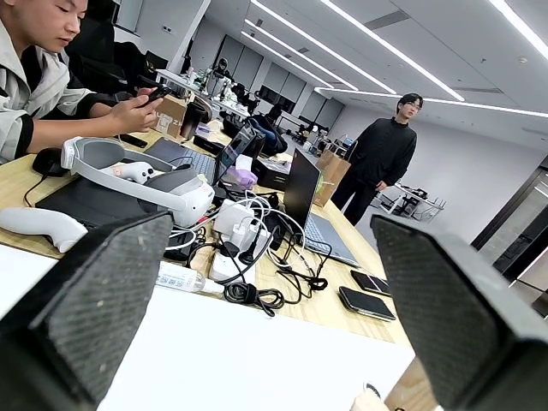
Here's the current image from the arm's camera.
What's the depth of the point at (307, 249) in this frame (cm)? Number only. 83.0
Can you measure the point at (41, 81) to the point at (139, 212) (cm)? Number only. 55.0
Hey, which is nearer the camera, the point at (344, 382) or the point at (139, 212)? point at (344, 382)
